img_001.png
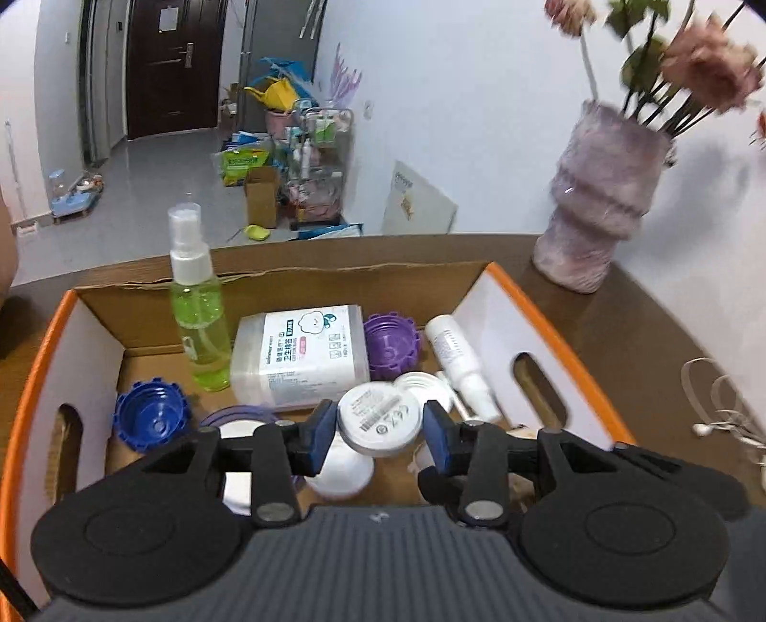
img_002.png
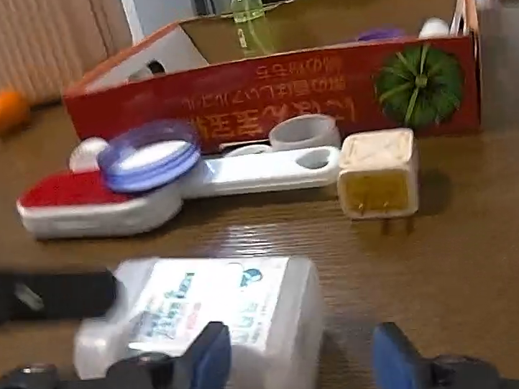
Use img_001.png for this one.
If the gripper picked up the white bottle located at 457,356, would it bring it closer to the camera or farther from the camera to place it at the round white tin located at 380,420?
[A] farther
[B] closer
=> [B]
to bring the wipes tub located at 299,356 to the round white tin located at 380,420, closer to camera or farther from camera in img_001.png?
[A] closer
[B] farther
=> [A]
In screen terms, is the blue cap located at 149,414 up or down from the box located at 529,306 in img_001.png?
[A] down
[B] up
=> [A]
